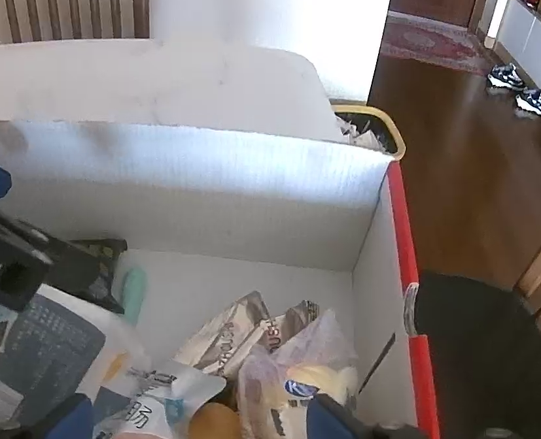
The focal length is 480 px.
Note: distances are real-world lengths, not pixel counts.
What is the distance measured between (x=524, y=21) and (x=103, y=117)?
106.33 inches

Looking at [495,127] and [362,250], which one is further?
[495,127]

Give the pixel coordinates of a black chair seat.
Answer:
[487,366]

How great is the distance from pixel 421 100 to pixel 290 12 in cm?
110.0

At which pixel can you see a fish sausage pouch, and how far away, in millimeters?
(134, 431), 208 millimeters

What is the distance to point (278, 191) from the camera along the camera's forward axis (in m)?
0.31

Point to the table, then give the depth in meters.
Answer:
(158, 83), 0.524 meters

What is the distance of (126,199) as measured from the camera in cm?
31.7

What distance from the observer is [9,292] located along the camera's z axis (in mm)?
125

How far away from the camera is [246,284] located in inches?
13.43

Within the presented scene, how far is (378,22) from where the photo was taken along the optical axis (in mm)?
1243

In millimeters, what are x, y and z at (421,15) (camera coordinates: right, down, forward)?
(977, -1304, 2798)

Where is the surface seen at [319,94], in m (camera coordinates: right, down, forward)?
(0.057, -0.142, 0.538)

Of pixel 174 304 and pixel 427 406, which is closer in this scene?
pixel 427 406

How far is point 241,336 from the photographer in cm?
26.2

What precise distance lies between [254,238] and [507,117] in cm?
224.1

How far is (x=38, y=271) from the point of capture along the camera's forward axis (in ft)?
0.44

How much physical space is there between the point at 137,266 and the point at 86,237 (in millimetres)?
47

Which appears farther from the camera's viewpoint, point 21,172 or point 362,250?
point 362,250

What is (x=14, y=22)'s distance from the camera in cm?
106.7
